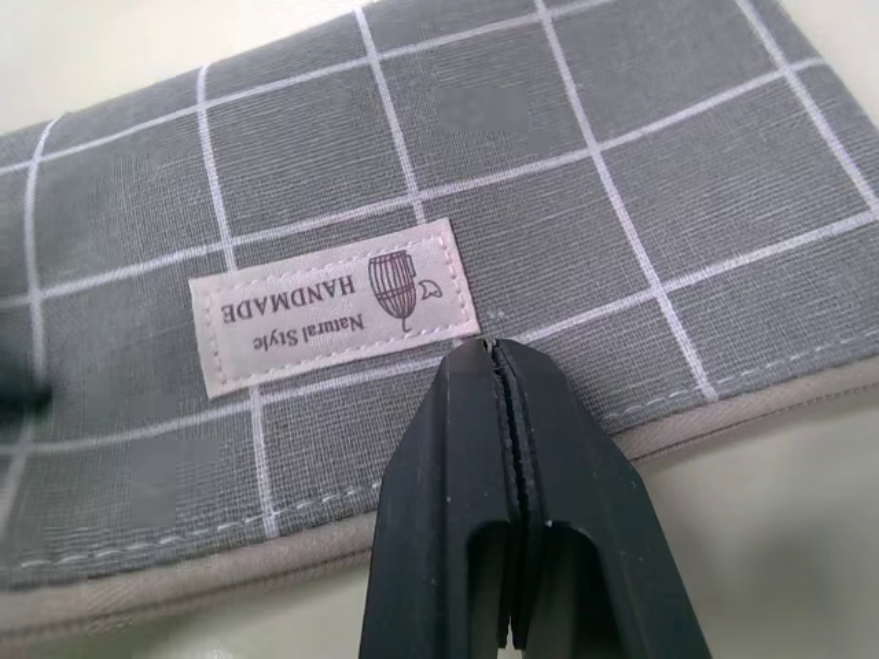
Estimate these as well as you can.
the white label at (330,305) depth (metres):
0.104
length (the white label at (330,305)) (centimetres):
5.3
